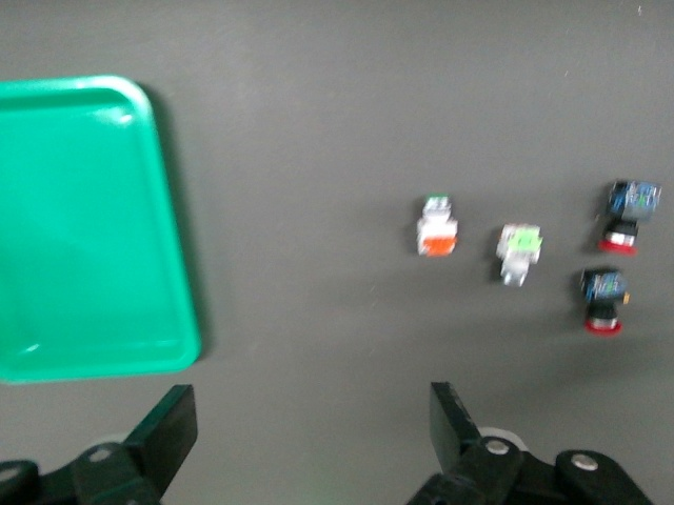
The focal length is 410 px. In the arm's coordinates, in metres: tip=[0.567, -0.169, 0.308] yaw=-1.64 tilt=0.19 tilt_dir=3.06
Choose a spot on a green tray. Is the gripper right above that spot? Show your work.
Green tray: pixel (84, 231)
Where the gripper would land: (331, 235)
Offset right in the image ≈ -0.284 m
Offset up in the image ≈ 0.010 m
Image right, in the arm's axes = (cos(yaw), sin(yaw)) = (cos(-1.64), sin(-1.64)) = (-0.069, -0.998)
Image up, in the arm's axes = (-sin(yaw), cos(yaw)) = (0.998, -0.069)
Move = offset right * image right + offset up * image up = -0.284 * (-0.069, -0.998) + 0.010 * (0.998, -0.069) = (0.030, 0.283) m
New position = tip + move = (0.567, -0.169) + (0.030, 0.283) = (0.597, 0.114) m
Distance to move = sqrt(0.030^2 + 0.283^2) = 0.285 m
Lined up (within 0.02 m)? 0.285 >= 0.02, so no
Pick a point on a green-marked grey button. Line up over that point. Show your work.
Green-marked grey button: pixel (518, 245)
Where the gripper would land: (331, 235)
Offset right in the image ≈ 0.206 m
Offset up in the image ≈ -0.009 m
Image right, in the arm's axes = (cos(yaw), sin(yaw)) = (cos(-1.64), sin(-1.64)) = (-0.069, -0.998)
Image up, in the arm's axes = (-sin(yaw), cos(yaw)) = (0.998, -0.069)
Move = offset right * image right + offset up * image up = 0.206 * (-0.069, -0.998) + (-0.009) * (0.998, -0.069) = (-0.023, -0.205) m
New position = tip + move = (0.567, -0.169) + (-0.023, -0.205) = (0.544, -0.374) m
Distance to move = sqrt((-0.023)^2 + (-0.205)^2) = 0.206 m
Already lined up (within 0.02 m)? 0.206 >= 0.02, so no
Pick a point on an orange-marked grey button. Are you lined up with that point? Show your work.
Orange-marked grey button: pixel (438, 227)
Where the gripper would land: (331, 235)
Offset right in the image ≈ 0.116 m
Offset up in the image ≈ 0.012 m
Image right, in the arm's axes = (cos(yaw), sin(yaw)) = (cos(-1.64), sin(-1.64)) = (-0.069, -0.998)
Image up, in the arm's axes = (-sin(yaw), cos(yaw)) = (0.998, -0.069)
Move = offset right * image right + offset up * image up = 0.116 * (-0.069, -0.998) + 0.012 * (0.998, -0.069) = (0.004, -0.117) m
New position = tip + move = (0.567, -0.169) + (0.004, -0.117) = (0.571, -0.286) m
Distance to move = sqrt(0.004^2 + (-0.117)^2) = 0.117 m
Lined up (within 0.02 m)? 0.117 >= 0.02, so no
